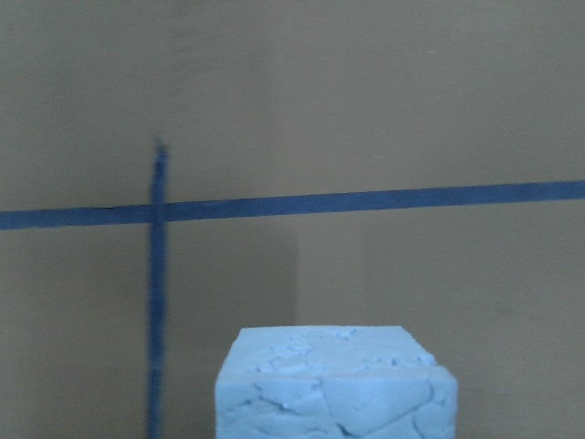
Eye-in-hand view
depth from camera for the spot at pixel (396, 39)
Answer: ~21.9 cm
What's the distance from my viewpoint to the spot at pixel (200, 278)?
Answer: ~21.8 cm
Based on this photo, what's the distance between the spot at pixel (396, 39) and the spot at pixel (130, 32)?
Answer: ~13.7 cm
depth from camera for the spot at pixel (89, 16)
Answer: ~22.1 cm
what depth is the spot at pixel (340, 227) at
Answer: ~21.7 cm
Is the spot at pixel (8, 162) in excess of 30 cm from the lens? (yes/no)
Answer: no
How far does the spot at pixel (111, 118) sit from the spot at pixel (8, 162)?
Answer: ~5.9 cm
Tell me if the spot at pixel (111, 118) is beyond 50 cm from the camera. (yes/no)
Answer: no
